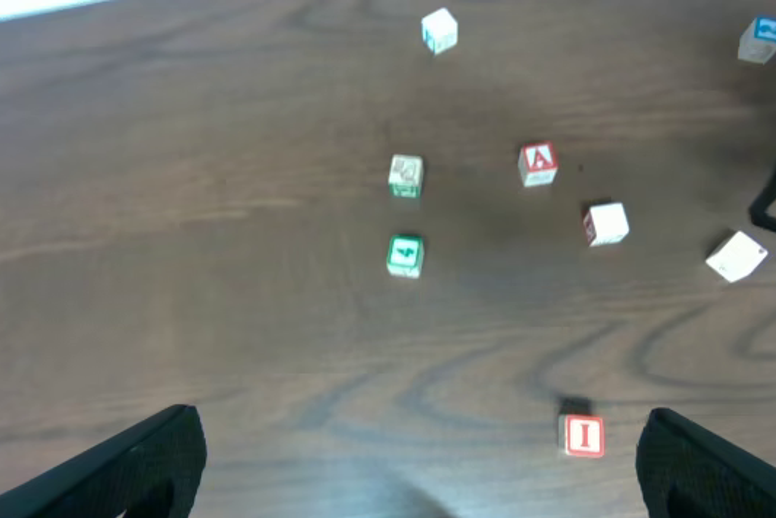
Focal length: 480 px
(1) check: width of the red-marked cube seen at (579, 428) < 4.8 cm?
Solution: Yes
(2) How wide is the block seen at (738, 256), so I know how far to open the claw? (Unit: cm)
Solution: 4.0
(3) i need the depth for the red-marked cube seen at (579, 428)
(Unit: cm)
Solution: 39.0
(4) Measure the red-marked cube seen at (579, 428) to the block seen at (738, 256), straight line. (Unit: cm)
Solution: 21.2
